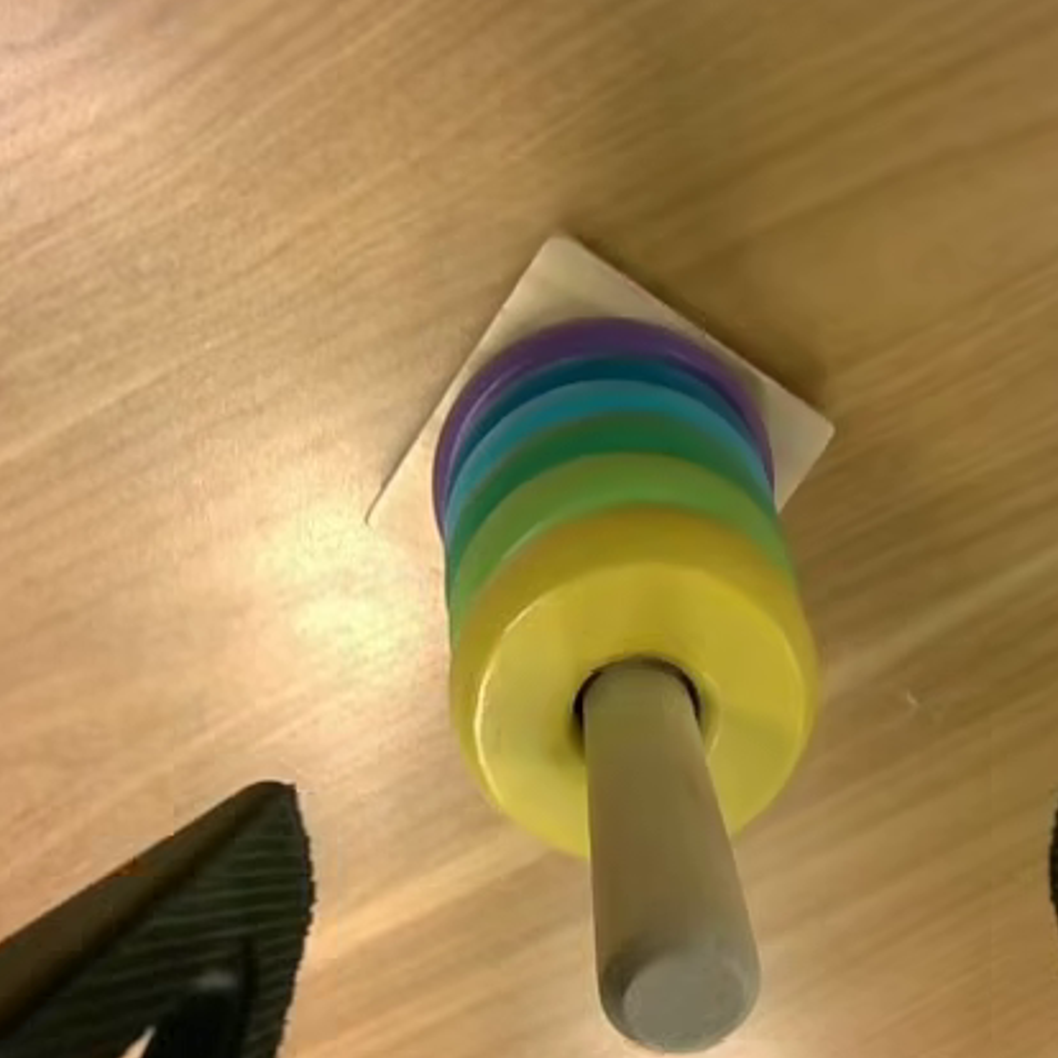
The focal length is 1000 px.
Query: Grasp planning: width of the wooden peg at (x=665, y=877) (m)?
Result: 0.014 m
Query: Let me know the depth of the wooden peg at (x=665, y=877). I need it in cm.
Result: 9.3 cm
